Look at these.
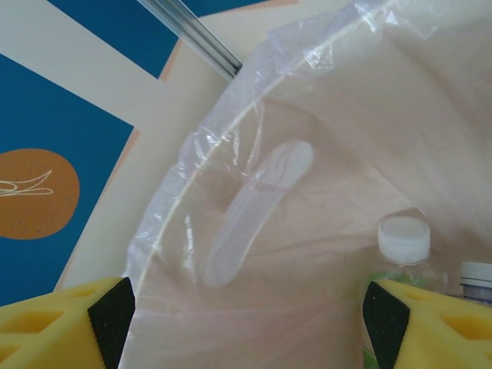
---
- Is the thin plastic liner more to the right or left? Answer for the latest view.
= right
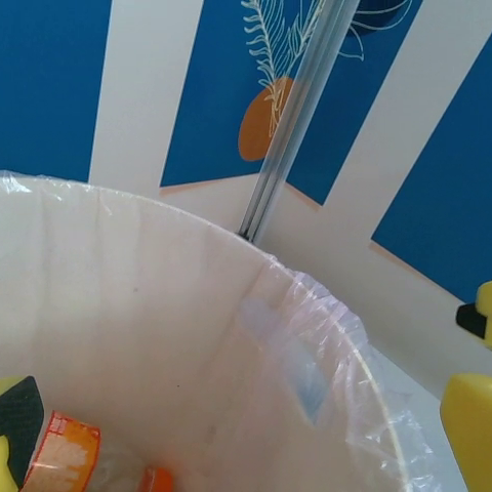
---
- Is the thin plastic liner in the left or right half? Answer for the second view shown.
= left
